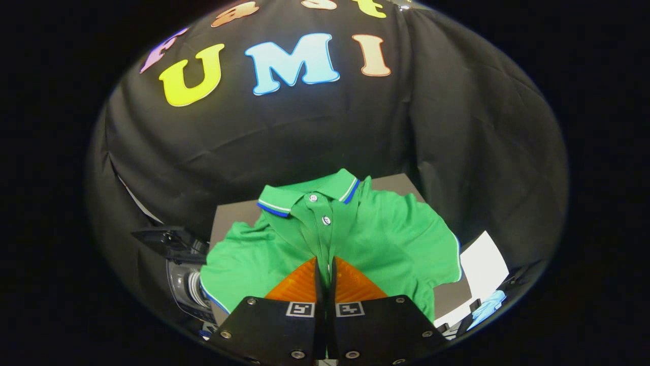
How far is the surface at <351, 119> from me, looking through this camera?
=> The surface at <351, 119> appears at a camera distance of 70.9 centimetres.
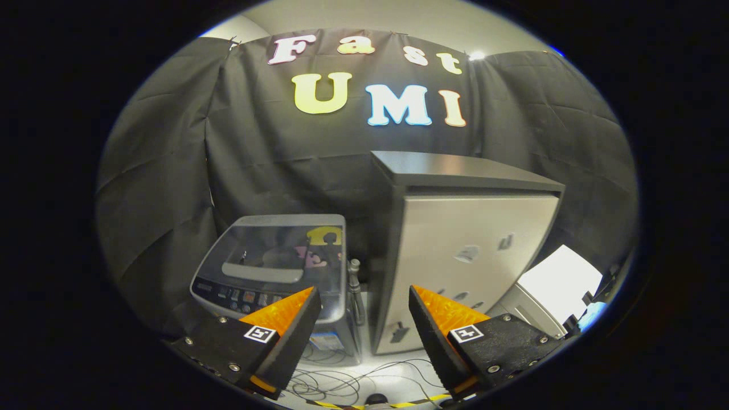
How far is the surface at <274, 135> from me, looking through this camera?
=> The surface at <274, 135> appears at a camera distance of 76.5 centimetres.
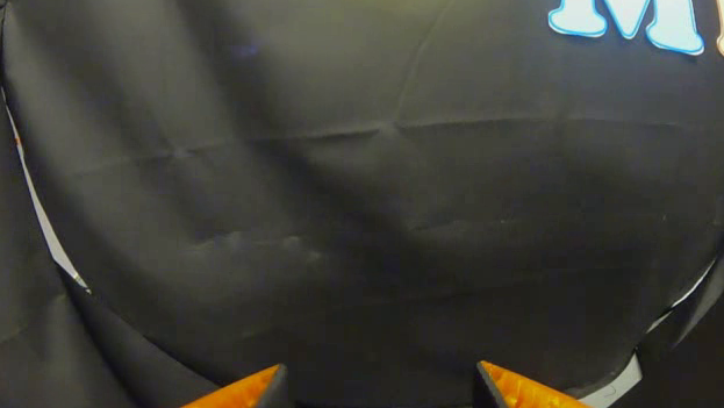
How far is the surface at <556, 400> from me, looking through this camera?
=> The surface at <556, 400> appears at a camera distance of 10.2 centimetres.
